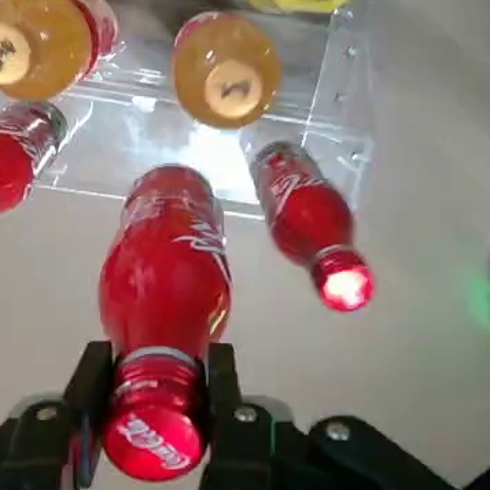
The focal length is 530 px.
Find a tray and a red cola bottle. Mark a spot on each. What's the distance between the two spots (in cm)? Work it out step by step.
Tray: at (115, 107), depth ~ 41.6 cm
Red cola bottle: at (165, 279), depth ~ 18.1 cm
Gap in the image plane ~ 11.0 cm
Depth gap = 41.6 - 18.1 = 23.5 cm
Straight-line distance = sqrt(gap in the image plane**2 + depth gap**2) = sqrt(11.0**2 + 23.5**2) = 25.9 cm
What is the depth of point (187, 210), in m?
0.227
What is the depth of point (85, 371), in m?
0.131
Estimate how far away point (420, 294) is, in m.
0.643
